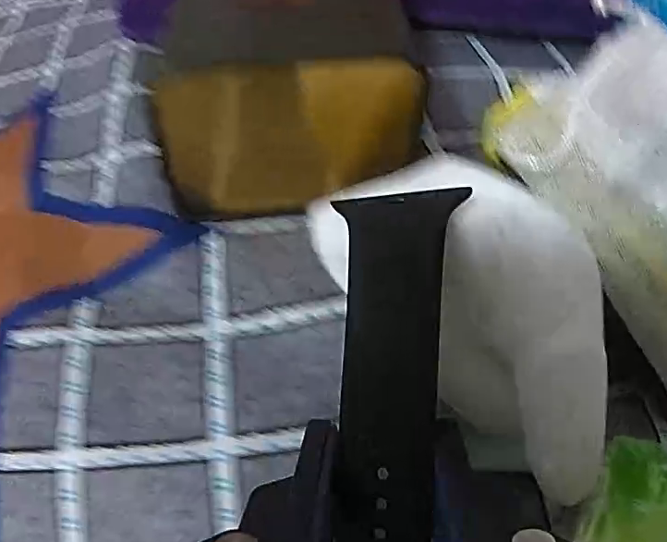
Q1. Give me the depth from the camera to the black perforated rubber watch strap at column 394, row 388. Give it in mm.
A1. about 106 millimetres

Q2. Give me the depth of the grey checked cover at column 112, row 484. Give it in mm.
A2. about 134 millimetres

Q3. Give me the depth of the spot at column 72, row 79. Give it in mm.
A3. about 238 millimetres

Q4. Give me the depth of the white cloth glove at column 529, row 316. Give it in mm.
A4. about 110 millimetres

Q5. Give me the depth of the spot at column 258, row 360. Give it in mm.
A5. about 159 millimetres

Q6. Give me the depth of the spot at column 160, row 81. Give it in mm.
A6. about 144 millimetres

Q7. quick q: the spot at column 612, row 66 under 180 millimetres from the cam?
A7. yes

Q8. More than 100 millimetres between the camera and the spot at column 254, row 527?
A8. no

